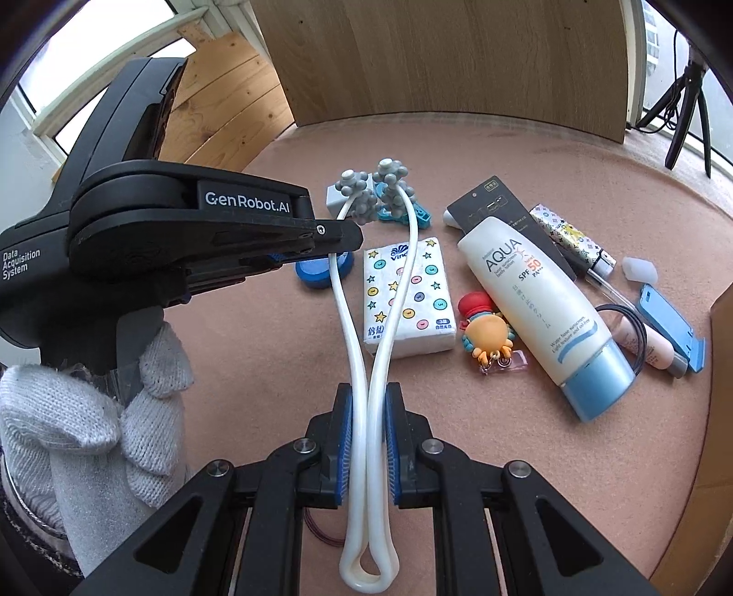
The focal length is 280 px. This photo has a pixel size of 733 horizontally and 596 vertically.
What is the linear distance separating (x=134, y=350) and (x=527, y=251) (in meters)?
0.20

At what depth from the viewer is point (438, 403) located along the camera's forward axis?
0.525 feet

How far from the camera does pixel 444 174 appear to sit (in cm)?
24.8

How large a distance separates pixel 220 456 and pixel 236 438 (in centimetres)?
2.5

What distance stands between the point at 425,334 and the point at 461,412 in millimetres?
52

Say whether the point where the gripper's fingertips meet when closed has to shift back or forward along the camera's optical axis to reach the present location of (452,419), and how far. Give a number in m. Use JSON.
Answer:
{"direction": "forward", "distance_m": 0.024}

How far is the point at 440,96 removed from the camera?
0.30 m

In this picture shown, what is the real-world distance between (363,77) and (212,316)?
40.0 centimetres

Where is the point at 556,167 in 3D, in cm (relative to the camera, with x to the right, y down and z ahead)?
(19.3, -15.4, 21.1)

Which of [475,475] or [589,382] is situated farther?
[589,382]

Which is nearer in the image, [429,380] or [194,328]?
[429,380]

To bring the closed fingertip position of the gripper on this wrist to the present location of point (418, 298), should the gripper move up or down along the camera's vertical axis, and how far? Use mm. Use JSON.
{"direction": "up", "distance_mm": 48}

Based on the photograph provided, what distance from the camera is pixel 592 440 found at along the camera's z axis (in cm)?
11.6

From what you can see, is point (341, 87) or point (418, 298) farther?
point (341, 87)

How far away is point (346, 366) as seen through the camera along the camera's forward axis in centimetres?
19.0

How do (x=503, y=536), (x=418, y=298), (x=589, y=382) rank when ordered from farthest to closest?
(x=418, y=298), (x=589, y=382), (x=503, y=536)

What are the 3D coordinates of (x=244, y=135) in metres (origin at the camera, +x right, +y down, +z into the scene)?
(-0.224, -0.332, 0.400)

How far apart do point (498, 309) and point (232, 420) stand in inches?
8.38

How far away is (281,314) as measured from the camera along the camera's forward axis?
230 millimetres

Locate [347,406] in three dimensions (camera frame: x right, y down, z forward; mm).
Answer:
(-7, 32, 100)

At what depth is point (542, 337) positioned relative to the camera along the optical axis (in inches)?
5.29

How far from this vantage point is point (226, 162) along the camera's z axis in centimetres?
39.0

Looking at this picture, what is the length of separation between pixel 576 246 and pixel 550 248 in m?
0.03

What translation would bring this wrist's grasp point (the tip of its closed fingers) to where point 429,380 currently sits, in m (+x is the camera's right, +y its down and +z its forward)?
(0.036, 0.002, 0.039)

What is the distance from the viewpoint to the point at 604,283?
146 millimetres

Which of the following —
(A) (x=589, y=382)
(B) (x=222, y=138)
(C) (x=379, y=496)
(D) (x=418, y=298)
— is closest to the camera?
(C) (x=379, y=496)

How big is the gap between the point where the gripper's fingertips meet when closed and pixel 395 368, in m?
0.05
